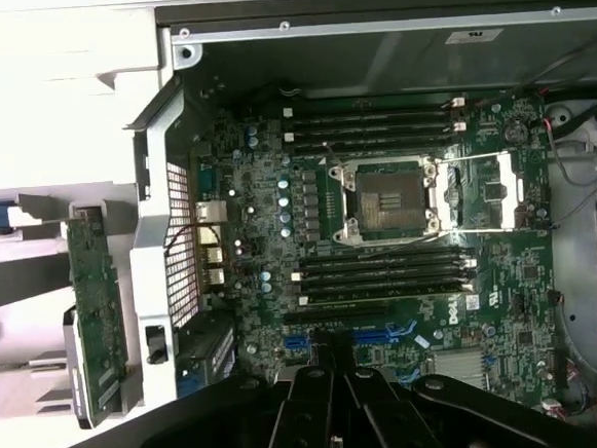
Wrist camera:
Query: From the camera's point of view, is the surface at (207, 396) or the surface at (13, 437) farther away?
Result: surface at (13, 437)
Query: Tell me how far it is between the surface at (207, 396) and the surface at (511, 306). (Unit: mm) Digits only.
Result: 332
Query: From the camera's point of view, is the surface at (433, 40) or the surface at (153, 256) farther away?
Result: surface at (433, 40)
Query: Let me know the depth of the surface at (511, 306). (Unit: mm) Digits only.
Result: 351
